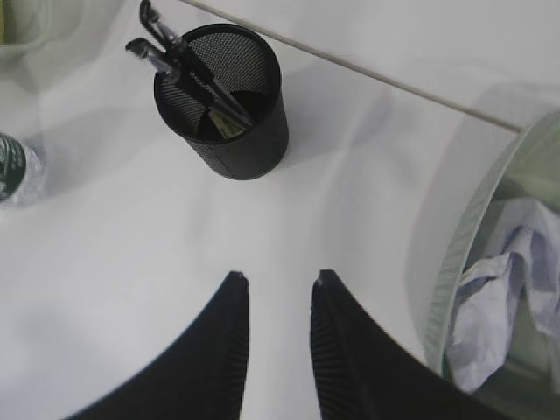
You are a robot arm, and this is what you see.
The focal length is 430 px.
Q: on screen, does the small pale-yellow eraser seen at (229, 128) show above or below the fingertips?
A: Above
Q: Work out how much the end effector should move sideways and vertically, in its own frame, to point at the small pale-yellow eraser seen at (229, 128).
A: 3.6 centimetres left, 2.6 centimetres down
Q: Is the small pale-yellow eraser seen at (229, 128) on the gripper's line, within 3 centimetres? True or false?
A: False
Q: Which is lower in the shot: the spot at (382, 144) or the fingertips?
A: The fingertips
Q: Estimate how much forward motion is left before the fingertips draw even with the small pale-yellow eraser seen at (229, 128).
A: 25.4 centimetres
